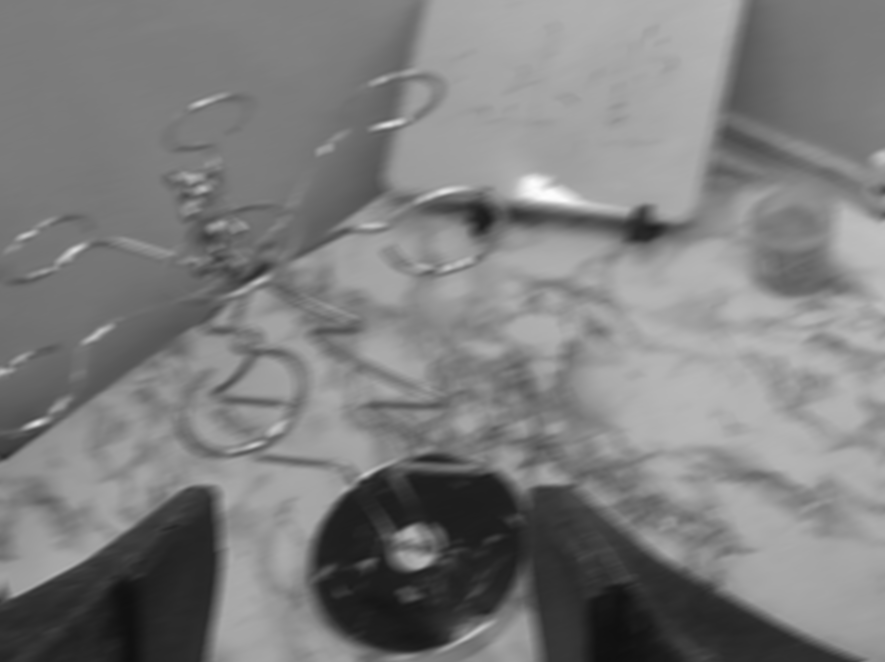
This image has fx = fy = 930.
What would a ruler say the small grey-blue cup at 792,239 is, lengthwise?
About 0.082 meters.

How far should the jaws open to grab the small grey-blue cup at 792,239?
About 0.057 meters.

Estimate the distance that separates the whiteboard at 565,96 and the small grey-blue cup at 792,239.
About 0.240 meters.

